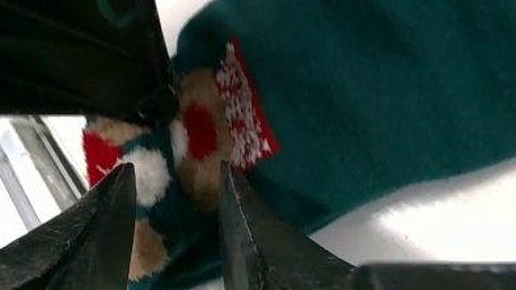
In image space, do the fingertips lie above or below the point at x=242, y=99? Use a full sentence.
The fingertips appear below the point at x=242, y=99 in the picture.
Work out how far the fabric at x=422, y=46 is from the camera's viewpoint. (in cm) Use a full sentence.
The fabric appears at a camera distance of 13.8 centimetres.
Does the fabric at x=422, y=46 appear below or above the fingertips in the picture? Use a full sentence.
In the picture, the fabric at x=422, y=46 is above the fingertips.
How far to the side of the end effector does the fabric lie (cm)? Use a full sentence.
The sideways correction needed to align the end effector with the fabric is 6.7 centimetres right.
